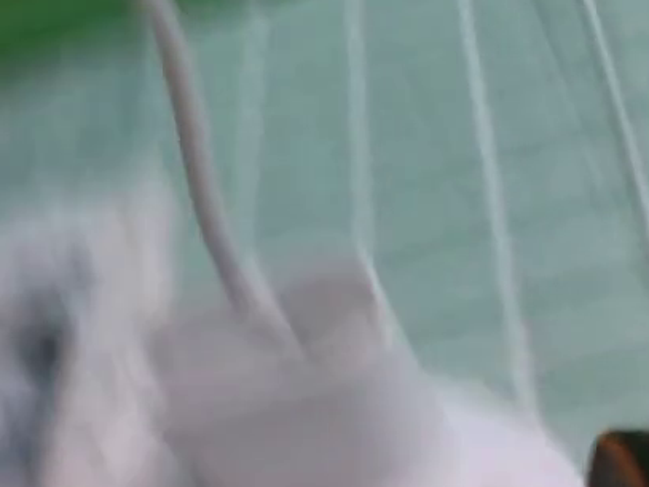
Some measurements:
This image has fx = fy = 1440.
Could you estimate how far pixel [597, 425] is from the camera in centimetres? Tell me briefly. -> Roughly 42.4 cm from the viewpoint.
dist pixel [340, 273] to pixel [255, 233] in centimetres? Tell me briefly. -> About 17.8 cm apart.
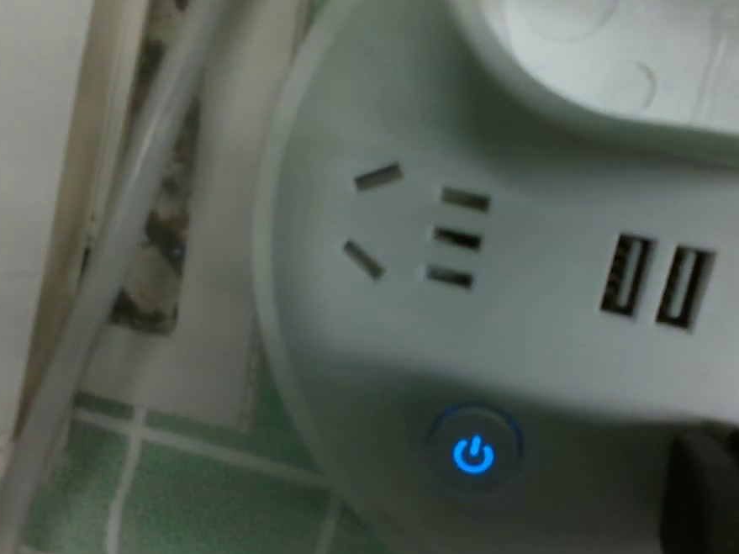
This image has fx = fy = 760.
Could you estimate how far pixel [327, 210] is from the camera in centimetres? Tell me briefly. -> Roughly 12.5 cm from the viewpoint.
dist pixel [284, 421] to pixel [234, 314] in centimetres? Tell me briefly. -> About 2.7 cm apart.
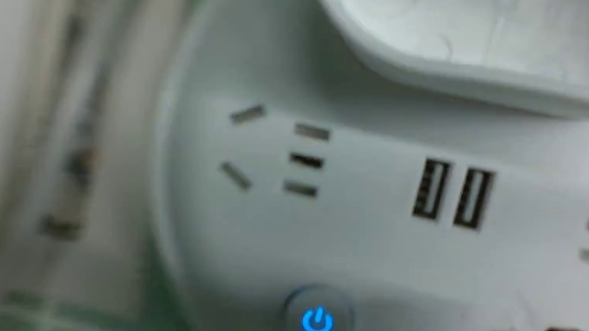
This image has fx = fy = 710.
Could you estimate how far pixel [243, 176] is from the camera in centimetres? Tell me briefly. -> Roughly 15.4 cm from the viewpoint.
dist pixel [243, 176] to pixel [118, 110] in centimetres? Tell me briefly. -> About 4.6 cm apart.
